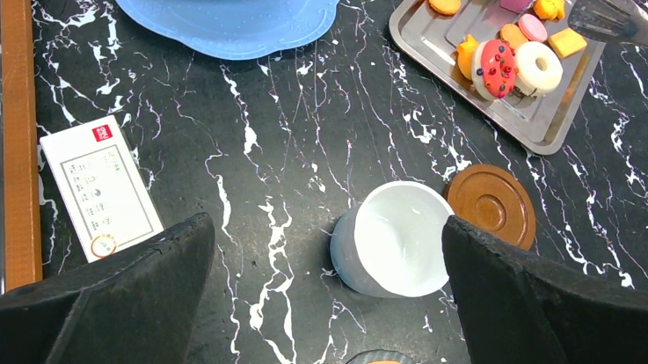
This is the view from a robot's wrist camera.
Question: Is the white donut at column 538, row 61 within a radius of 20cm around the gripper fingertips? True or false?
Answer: False

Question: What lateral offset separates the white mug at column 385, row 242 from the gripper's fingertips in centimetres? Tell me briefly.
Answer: Roughly 4.7cm right for the white mug at column 385, row 242.

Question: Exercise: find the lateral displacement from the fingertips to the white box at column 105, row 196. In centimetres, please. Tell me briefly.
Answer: That's 17.0cm left.

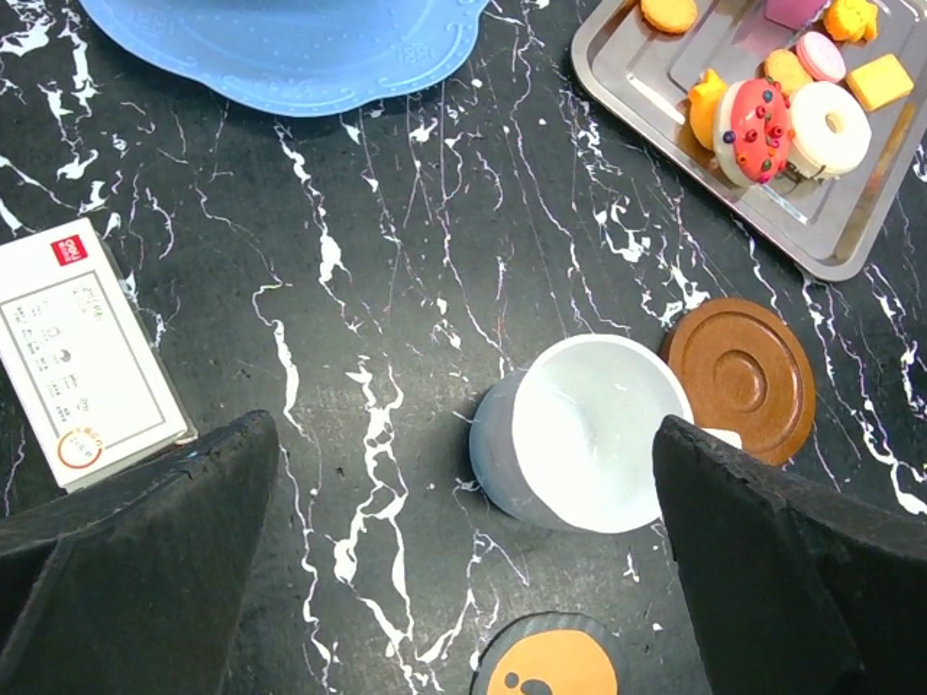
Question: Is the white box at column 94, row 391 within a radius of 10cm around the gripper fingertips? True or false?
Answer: False

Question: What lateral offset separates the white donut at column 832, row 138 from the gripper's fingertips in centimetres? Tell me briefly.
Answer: Roughly 25.2cm right for the white donut at column 832, row 138.

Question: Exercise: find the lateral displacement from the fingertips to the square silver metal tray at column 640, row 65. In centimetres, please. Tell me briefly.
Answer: That's 12.0cm right.

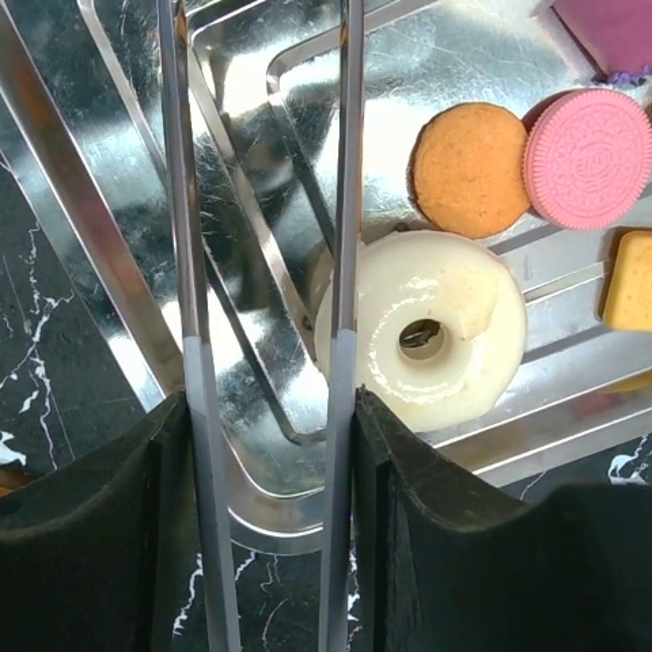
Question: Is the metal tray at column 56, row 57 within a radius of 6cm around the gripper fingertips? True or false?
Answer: False

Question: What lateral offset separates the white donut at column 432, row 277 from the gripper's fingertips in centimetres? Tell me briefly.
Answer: Roughly 4.8cm right for the white donut at column 432, row 277.

